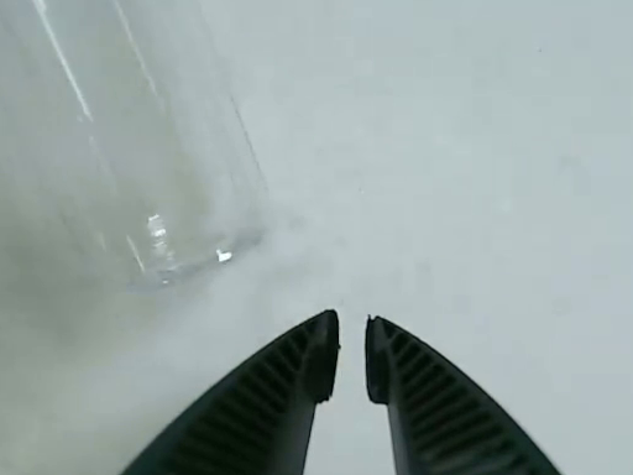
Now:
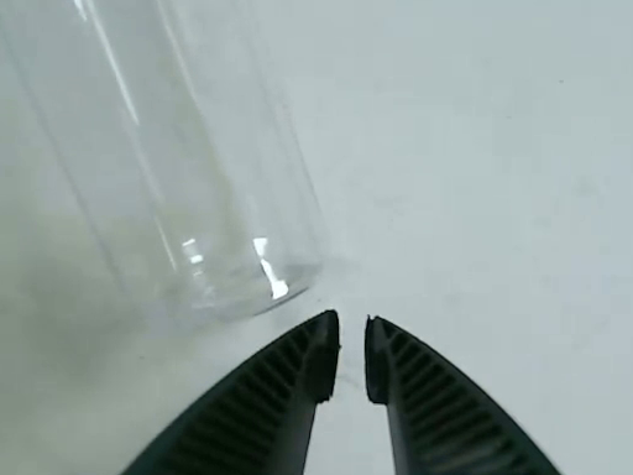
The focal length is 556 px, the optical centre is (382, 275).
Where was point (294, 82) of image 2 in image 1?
[246, 66]
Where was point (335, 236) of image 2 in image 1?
[292, 209]
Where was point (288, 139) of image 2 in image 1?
[242, 120]
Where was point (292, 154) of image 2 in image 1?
[246, 133]
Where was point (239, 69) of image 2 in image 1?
[191, 57]
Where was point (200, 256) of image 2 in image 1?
[164, 230]
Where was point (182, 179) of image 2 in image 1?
[141, 159]
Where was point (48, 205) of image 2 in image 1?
[21, 185]
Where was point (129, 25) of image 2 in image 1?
[87, 22]
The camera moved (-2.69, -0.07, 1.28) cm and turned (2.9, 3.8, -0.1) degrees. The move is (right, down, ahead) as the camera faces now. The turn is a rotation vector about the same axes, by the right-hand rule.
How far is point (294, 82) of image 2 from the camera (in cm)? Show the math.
Match in image 1: (246, 66)
Lens distortion: small
Corrected for the turn = (246, 66) rotated by (-2.9, -3.8, 0.1) degrees = (209, 94)
Parallax in x = 209 − 294 = -85 px
Pixels from centre = 209 − 382 = -173 px
Depth = (focal length × move right − pixels from centre × move ahead) / parallax = (556 × (-2.69) − (-173) × 1.28) / (-85) = (-1495.64 − (-221.44)) / (-85) = -1274.2 / (-85) = 15.0 cm
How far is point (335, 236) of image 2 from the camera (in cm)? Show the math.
Match in image 1: (292, 209)
Lens distortion: small
Corrected for the turn = (292, 209) rotated by (-2.9, -3.8, 0.1) degrees = (254, 237)
Parallax in x = 254 − 335 = -81 px
Pixels from centre = 254 − 382 = -128 px
Depth = (focal length × move right − pixels from centre × move ahead) / parallax = (556 × (-2.69) − (-128) × 1.28) / (-81) = (-1495.64 − (-163.84)) / (-81) = -1331.8 / (-81) = 16.4 cm
